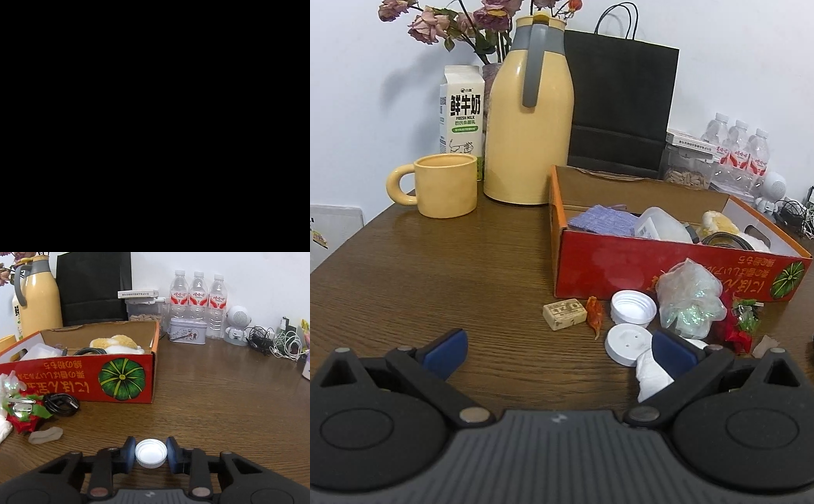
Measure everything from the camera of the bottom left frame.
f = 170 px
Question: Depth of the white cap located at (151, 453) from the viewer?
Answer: 11.6 centimeters

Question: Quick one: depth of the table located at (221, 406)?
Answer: 22.6 centimeters

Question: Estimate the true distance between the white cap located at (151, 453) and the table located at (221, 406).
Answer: 14.5 centimeters

